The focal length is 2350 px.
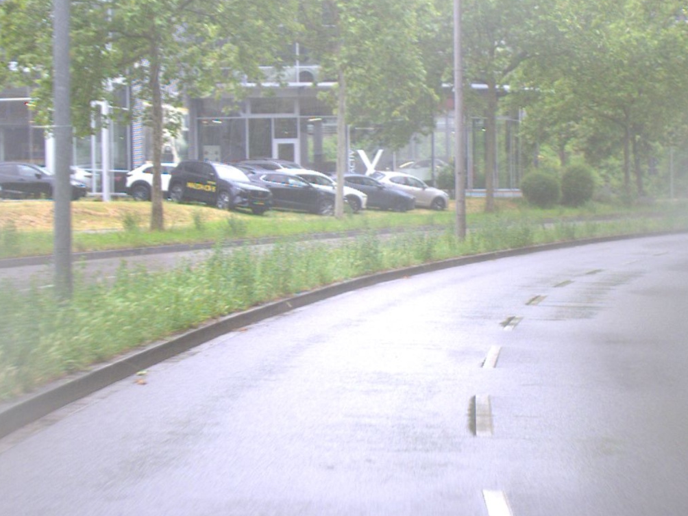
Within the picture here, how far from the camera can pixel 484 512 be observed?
1180 cm

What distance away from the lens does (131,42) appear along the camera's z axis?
203 feet

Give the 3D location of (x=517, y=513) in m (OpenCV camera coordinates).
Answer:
(0.87, 1.27, 11.82)

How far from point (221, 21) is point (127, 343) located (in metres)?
45.2

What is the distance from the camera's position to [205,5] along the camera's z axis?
60632mm

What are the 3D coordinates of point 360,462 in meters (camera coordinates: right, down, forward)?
(0.10, 1.20, 13.90)

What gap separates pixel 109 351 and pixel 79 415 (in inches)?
96.7

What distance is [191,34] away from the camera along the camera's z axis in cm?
5827

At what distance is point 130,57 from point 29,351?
48341 mm

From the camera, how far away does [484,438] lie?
1564 cm

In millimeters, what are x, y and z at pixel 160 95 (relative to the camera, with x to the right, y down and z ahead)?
(-5051, -4441, 64500)

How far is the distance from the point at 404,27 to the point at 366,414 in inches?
2229

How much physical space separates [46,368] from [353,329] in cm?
1138

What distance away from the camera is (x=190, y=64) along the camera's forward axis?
198 feet

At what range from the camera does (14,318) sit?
57.0ft

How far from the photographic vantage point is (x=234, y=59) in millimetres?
74681

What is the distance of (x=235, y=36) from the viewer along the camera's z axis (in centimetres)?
6631

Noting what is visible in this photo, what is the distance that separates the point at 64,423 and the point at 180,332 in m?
6.37
